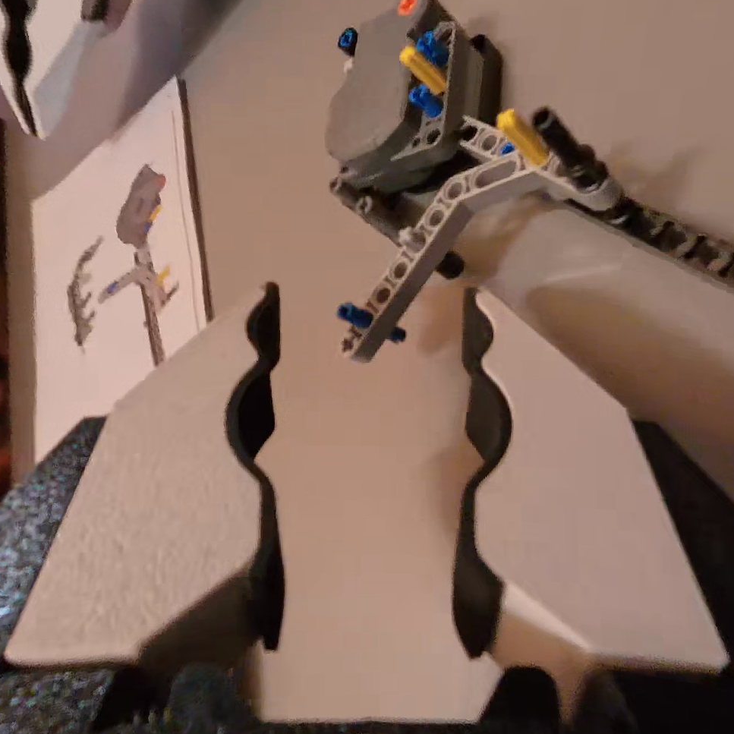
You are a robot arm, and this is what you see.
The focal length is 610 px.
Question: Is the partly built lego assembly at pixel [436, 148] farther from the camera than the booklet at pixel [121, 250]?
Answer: No.

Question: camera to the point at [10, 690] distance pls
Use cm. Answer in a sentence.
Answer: In this image, the depth of the point at [10, 690] is roughly 6 cm.

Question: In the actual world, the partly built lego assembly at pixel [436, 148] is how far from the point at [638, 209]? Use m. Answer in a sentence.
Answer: The straight-line distance between the partly built lego assembly at pixel [436, 148] and the point at [638, 209] is 0.06 m.

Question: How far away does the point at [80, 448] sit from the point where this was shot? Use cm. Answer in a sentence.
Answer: The estimated depth of the point at [80, 448] from the camera is 9 cm.

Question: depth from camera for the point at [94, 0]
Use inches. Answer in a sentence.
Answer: The range from the camera to the point at [94, 0] is 9 in.

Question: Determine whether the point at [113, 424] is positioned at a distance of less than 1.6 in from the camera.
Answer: No.

